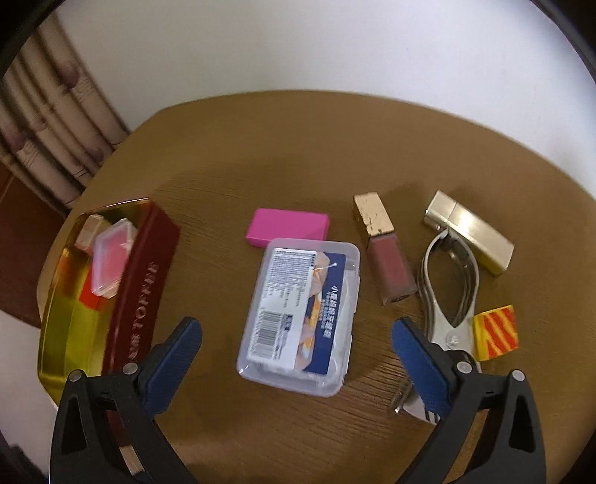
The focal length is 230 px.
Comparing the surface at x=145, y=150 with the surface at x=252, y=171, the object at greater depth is the surface at x=145, y=150.
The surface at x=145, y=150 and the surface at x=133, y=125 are 46.9 cm apart.
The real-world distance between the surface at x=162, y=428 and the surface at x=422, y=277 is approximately 26.1 cm.
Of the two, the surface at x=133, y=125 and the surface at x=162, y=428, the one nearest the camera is the surface at x=162, y=428.
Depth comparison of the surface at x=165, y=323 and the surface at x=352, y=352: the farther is the surface at x=165, y=323.
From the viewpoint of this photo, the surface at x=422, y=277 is 15.2 cm away.
